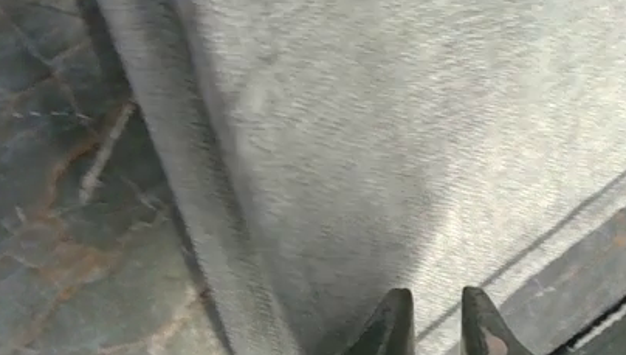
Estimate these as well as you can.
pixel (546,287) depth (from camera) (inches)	9.2
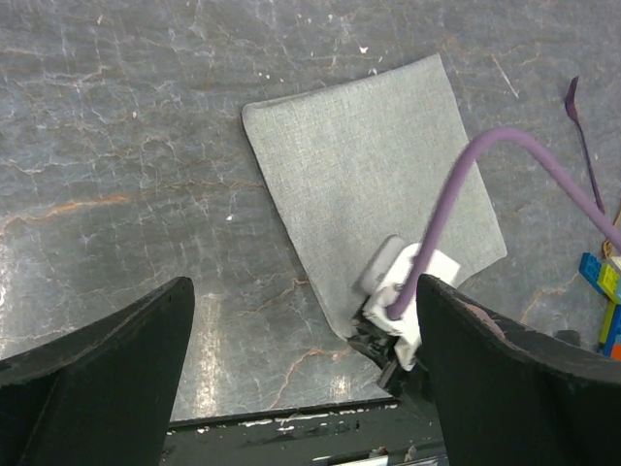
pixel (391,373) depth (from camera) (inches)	10.3
